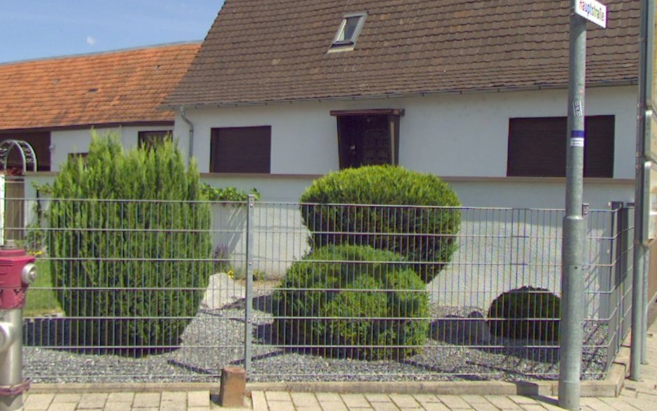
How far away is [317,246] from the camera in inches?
262

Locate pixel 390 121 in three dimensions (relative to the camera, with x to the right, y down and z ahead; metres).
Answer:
(1.20, -1.59, 13.87)

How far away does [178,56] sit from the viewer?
22.9 m

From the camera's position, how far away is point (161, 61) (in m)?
23.1

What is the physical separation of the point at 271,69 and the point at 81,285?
40.8ft

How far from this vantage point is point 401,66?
14.8 m

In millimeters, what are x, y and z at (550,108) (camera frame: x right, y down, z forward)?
(3990, -1702, 13045)

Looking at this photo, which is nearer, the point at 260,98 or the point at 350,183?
the point at 350,183

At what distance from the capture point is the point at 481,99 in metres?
13.6

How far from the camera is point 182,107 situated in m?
16.6

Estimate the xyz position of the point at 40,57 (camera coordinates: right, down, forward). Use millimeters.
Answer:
(-11453, -5664, 26594)

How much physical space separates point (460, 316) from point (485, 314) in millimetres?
281

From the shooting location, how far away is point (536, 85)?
13018 millimetres

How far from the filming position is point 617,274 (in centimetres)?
565

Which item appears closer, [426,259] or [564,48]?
[426,259]

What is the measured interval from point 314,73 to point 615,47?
19.9ft

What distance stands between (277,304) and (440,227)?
1.84 metres

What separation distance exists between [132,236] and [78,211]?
475mm

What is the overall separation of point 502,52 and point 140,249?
10.3 metres

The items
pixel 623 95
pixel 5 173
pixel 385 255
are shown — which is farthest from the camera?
pixel 5 173

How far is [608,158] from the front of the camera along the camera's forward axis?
12699mm

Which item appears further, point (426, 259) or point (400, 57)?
point (400, 57)

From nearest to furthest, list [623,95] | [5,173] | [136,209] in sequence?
1. [136,209]
2. [623,95]
3. [5,173]
